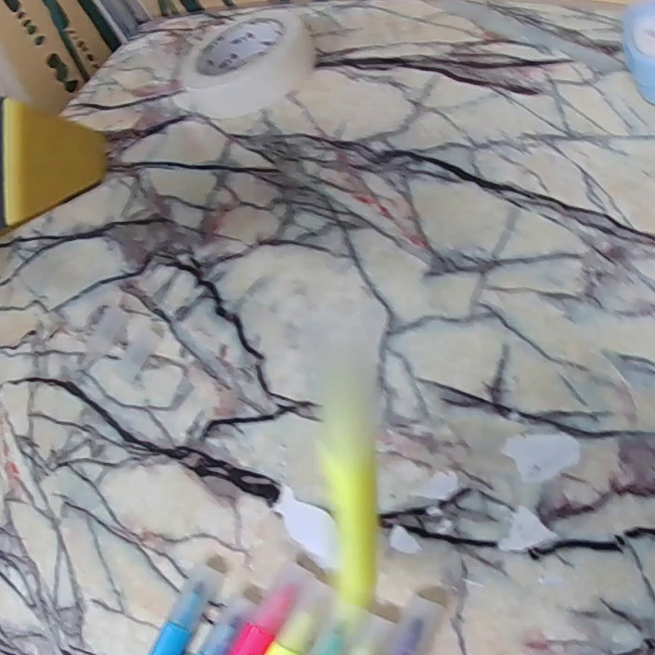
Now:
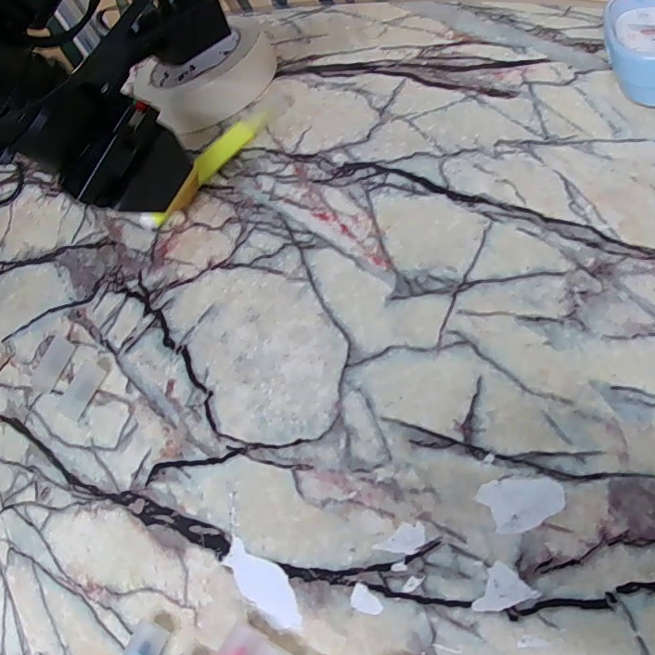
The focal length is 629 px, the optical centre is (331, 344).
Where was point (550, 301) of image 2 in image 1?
[569, 280]
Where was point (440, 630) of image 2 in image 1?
[469, 567]
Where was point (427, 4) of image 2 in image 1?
[457, 2]
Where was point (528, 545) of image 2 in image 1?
[547, 493]
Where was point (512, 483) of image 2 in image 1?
[534, 438]
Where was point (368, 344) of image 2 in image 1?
[407, 314]
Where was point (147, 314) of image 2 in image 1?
[199, 286]
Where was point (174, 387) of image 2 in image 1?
[227, 352]
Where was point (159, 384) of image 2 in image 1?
[212, 349]
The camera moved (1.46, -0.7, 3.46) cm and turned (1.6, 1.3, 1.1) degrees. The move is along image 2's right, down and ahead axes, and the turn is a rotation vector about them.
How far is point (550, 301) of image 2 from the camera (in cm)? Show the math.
Same point in image 1: (569, 280)
Lens distortion: too large to triangulate
Depth by eye ≈ 28.0 cm
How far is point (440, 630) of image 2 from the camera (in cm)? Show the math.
Same point in image 1: (469, 567)
Lens distortion: too large to triangulate
Depth by eye ≈ 22.3 cm
